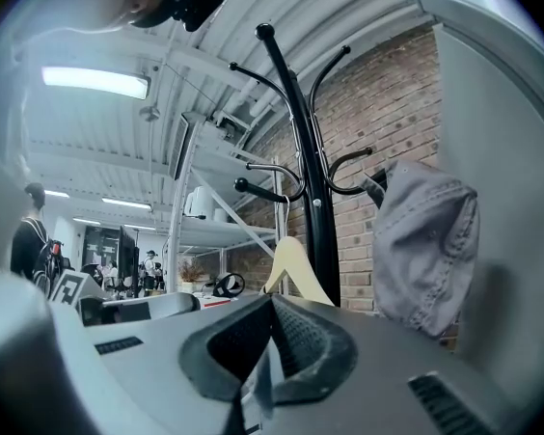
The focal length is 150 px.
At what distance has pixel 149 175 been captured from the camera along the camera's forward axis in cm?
231.4

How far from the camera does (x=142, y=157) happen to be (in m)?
1.92

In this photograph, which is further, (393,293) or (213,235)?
(213,235)

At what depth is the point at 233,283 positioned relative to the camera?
115.9 cm

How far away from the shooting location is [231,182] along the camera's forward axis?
1.15 meters

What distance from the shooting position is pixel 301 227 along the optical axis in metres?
0.90

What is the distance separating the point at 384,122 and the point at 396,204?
2.590 ft

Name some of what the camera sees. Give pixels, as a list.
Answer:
- people (33, 247)

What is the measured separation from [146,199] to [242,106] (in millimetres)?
3514

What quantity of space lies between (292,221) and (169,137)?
2113 mm

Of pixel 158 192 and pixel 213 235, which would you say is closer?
pixel 213 235

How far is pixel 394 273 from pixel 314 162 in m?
0.20

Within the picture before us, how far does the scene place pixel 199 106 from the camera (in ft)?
4.44

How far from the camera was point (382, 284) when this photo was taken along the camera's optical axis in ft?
0.35

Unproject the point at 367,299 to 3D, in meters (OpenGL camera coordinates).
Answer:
(0.427, -0.357, -0.521)

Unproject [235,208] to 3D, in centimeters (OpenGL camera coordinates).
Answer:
(-41.8, 10.3, -165.6)

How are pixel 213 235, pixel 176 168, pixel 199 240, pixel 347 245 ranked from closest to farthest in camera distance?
pixel 347 245 → pixel 213 235 → pixel 199 240 → pixel 176 168

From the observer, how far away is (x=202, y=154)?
0.79 meters
